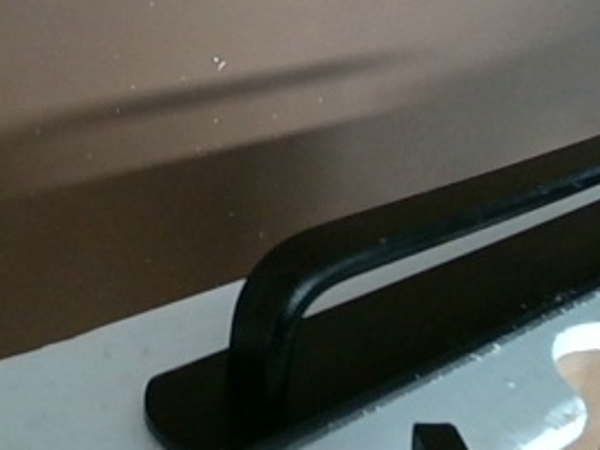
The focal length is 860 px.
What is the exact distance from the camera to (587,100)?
1.822 ft

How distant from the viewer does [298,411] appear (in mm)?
192

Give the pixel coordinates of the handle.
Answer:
(453,261)

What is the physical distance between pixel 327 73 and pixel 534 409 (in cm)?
21.2

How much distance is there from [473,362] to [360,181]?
22.2cm

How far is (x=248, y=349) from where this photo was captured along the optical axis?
0.190m

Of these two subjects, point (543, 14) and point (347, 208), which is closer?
point (347, 208)

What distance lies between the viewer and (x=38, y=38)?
0.283 metres

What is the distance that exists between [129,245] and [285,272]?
0.581 ft

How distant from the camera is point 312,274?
0.190 metres

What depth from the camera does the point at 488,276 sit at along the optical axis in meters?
0.249

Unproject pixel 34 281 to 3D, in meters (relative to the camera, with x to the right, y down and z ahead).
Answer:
(-0.104, 0.022, 0.330)

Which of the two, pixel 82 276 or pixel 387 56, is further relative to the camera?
pixel 387 56

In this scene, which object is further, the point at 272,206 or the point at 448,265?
the point at 272,206

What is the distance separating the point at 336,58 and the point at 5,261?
0.170 meters

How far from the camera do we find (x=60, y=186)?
318 millimetres

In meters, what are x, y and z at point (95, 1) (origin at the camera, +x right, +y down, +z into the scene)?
(-0.072, -0.079, 0.291)

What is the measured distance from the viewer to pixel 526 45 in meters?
0.481
